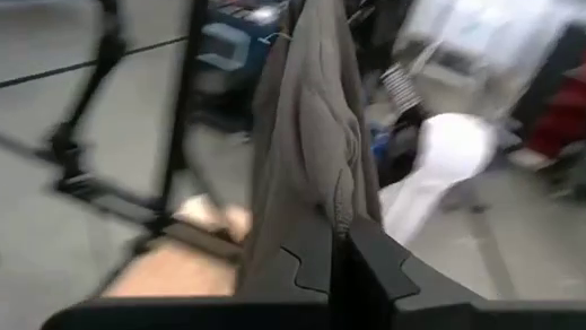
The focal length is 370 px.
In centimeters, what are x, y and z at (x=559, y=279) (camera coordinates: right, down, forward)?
(192.7, 82.9, 259.3)

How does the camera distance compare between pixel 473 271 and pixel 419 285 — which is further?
pixel 473 271

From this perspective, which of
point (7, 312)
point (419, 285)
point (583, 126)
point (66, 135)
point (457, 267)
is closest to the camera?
point (419, 285)

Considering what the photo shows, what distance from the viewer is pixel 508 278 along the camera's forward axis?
2.44 meters

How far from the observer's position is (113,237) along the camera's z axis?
68.22 inches

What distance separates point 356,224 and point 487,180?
13.637ft

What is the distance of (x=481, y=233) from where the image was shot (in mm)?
2823

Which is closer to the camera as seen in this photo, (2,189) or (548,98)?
(2,189)

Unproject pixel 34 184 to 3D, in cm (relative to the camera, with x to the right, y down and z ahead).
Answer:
(-131.2, 10.0, 187.1)

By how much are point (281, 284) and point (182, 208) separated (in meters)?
0.93

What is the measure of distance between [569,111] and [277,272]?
4.72 m

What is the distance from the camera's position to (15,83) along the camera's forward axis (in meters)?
2.64

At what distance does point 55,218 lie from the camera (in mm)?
1729

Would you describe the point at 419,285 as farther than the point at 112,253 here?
No

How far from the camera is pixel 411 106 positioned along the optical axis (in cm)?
65.8

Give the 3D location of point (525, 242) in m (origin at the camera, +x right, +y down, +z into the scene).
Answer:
(1.876, 0.623, 2.897)

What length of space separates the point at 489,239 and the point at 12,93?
361.4 centimetres

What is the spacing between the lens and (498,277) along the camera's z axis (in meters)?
2.42

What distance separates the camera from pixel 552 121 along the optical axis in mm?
3854

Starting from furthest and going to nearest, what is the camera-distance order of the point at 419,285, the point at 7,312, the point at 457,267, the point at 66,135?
the point at 457,267 > the point at 7,312 > the point at 66,135 > the point at 419,285

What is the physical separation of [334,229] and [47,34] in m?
4.38

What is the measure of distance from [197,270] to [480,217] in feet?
9.35

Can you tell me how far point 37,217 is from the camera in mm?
1705
